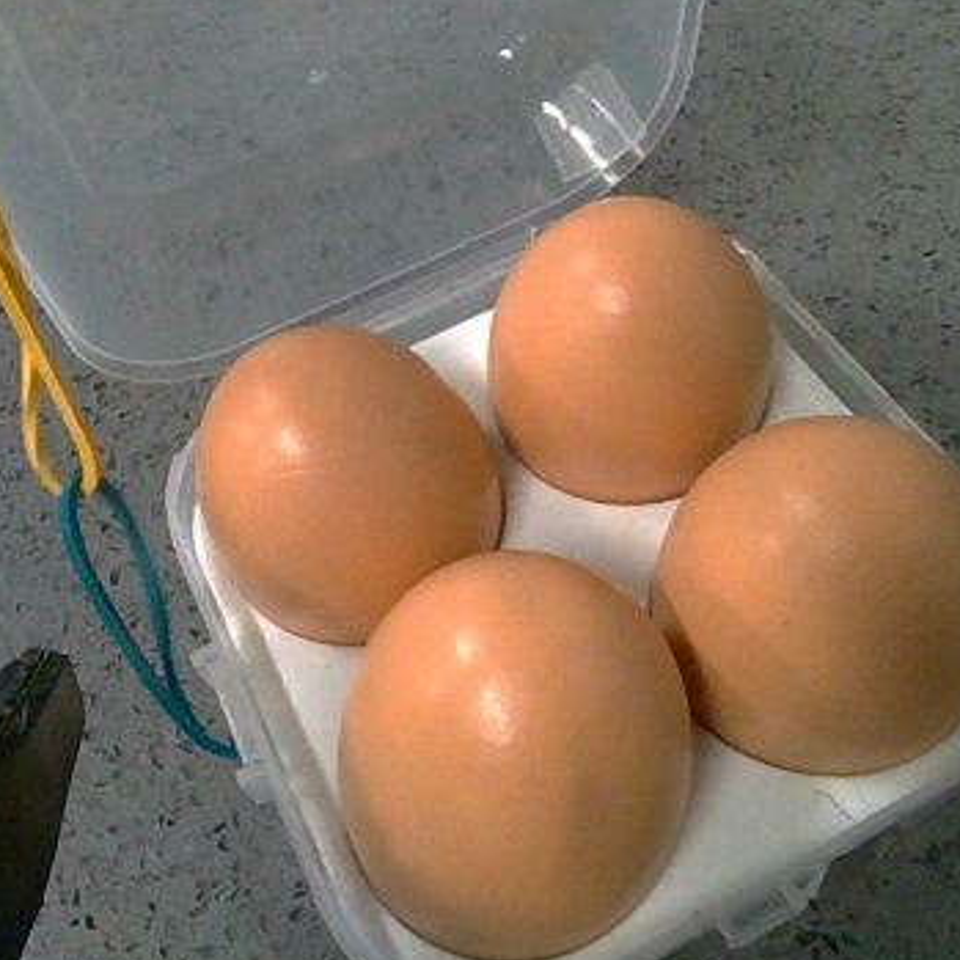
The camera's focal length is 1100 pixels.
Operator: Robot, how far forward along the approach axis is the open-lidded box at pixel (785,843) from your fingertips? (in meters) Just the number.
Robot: 0.009
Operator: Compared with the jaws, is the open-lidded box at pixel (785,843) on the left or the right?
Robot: right
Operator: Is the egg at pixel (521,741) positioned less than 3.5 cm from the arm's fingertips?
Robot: yep
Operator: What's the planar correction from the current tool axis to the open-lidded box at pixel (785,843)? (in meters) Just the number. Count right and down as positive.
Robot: 0.034, 0.032
